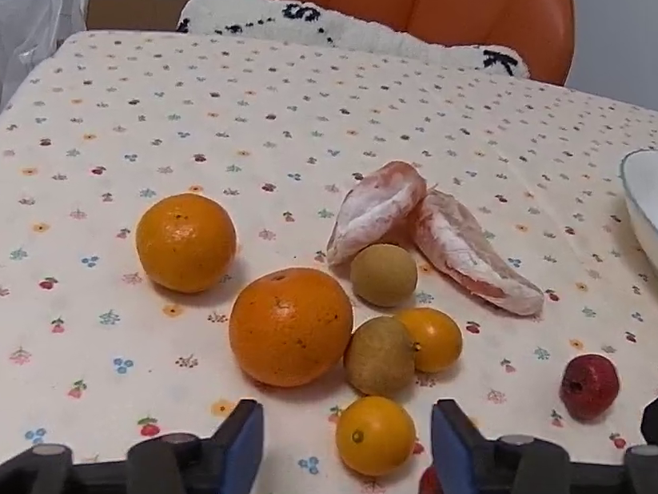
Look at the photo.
<question>Sweeping a sheet leftward across the whole view, which ends up covered last: the small orange at column 186, row 237 or the small red fruit at column 590, row 381?</question>
<answer>The small orange.</answer>
<question>To reach the small orange at column 186, row 237 starting at the small red fruit at column 590, row 381, which would be the wrong way to move in the image, left or right?</question>
<answer>Right.</answer>
<question>Sweeping upward from the bottom border of the picture, would the small orange at column 186, row 237 be reached after the small red fruit at column 590, row 381?</question>
<answer>Yes.</answer>
<question>Rotate this image 180 degrees: would the small orange at column 186, row 237 then appear higher than the small red fruit at column 590, row 381?</question>
<answer>No.</answer>
